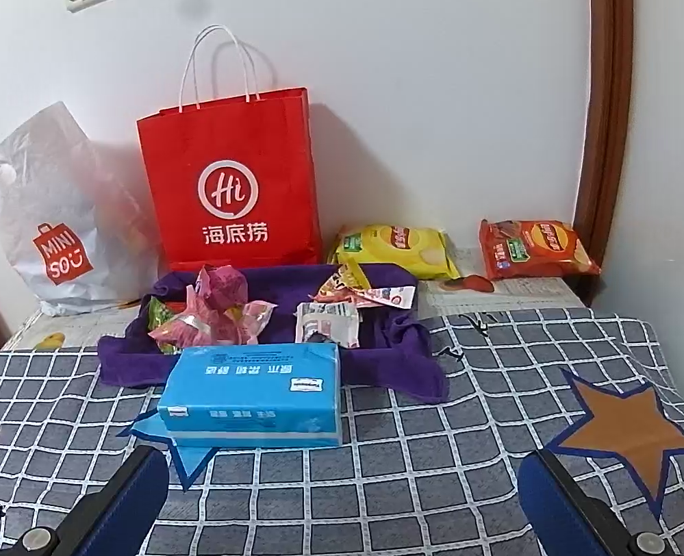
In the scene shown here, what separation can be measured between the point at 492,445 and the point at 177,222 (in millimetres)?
491

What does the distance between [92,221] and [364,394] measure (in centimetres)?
43.4

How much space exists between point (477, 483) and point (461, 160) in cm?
49.7

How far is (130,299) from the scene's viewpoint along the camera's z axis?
596mm

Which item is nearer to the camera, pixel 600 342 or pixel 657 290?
pixel 600 342

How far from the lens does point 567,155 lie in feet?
2.056

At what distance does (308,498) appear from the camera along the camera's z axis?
0.298 meters

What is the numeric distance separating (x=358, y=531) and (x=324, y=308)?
0.258 meters

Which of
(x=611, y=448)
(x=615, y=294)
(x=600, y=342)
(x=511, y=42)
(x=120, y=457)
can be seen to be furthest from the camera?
(x=615, y=294)

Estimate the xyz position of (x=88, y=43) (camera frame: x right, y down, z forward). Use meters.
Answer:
(-0.394, -0.386, 0.504)

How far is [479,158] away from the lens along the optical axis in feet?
2.088

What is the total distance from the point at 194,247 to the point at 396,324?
1.061ft

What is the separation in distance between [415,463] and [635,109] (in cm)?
60.7

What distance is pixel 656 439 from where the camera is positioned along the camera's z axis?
300 mm

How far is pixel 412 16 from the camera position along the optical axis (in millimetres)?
524

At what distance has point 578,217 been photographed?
0.665m

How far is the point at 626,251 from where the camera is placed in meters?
0.579

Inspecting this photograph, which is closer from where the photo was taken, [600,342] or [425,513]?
[425,513]

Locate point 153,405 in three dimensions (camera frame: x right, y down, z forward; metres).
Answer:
(-0.197, 0.128, 0.394)

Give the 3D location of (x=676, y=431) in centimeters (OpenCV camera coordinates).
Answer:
(33.9, 14.1, 30.4)

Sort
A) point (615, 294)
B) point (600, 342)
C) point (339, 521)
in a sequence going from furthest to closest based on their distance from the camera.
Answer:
point (615, 294), point (600, 342), point (339, 521)

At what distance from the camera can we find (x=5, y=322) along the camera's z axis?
760 mm

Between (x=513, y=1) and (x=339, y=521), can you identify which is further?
(x=513, y=1)
